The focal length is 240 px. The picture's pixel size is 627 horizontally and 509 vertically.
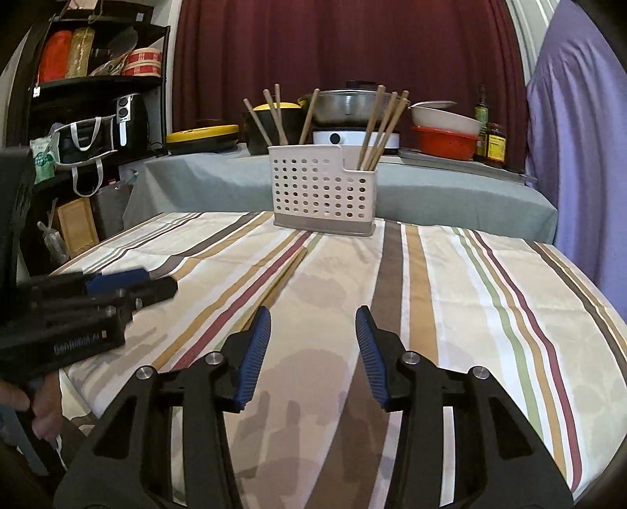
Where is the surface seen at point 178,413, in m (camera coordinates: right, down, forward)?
(-0.092, 0.109, 0.118)

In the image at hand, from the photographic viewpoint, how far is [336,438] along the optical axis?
0.367 ft

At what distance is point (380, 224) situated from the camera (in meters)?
0.443

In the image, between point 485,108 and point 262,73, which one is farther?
point 262,73

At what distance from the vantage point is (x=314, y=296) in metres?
0.247

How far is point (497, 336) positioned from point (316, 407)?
0.176 metres

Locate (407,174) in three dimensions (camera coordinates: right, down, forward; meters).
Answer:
(0.216, -0.182, 0.508)

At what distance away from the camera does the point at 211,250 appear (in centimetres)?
35.7

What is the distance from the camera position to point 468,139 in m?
0.495

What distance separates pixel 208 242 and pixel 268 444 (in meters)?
0.348

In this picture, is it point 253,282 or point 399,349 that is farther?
point 253,282

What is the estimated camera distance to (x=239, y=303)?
0.771ft

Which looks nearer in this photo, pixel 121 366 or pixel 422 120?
pixel 121 366

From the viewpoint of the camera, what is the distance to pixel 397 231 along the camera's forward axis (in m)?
0.409

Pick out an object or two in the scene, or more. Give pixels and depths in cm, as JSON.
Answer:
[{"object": "white perforated plastic utensil holder", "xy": [323, 188], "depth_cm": 38.3}]

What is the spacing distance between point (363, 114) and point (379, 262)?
41.5cm

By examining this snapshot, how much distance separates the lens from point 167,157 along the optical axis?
0.713 m

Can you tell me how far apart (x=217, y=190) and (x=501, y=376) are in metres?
0.720
